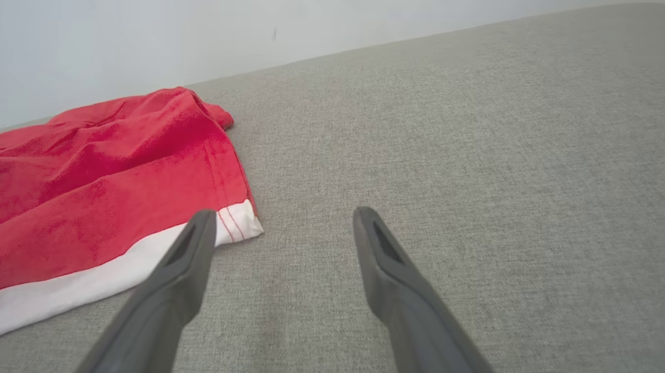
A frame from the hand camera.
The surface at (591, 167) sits 19 cm from the camera.
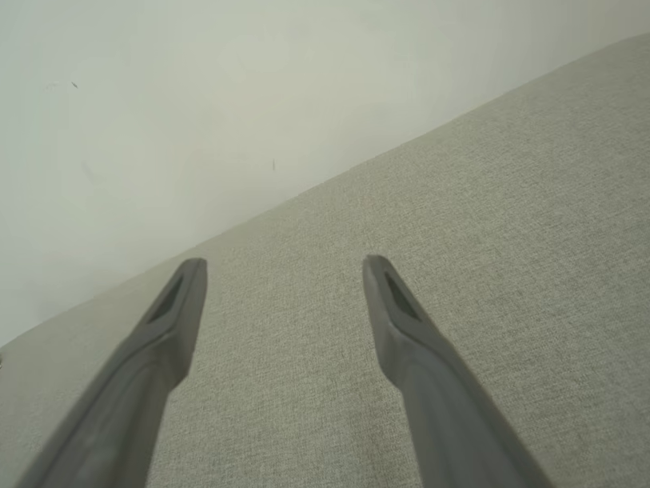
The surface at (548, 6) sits 52 cm from the camera.
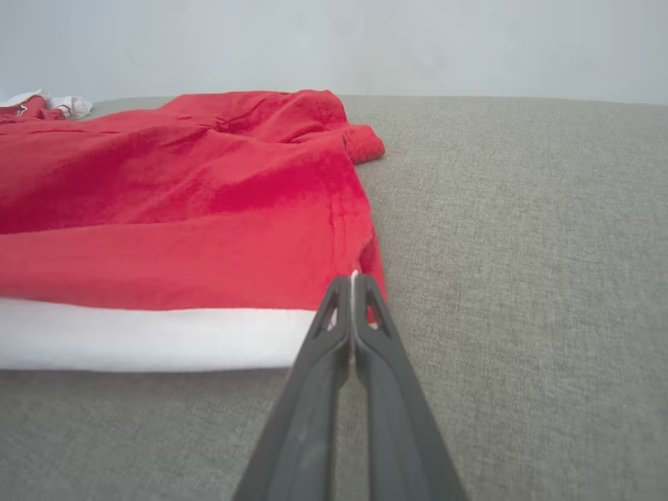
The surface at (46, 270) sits 16 cm from the camera.
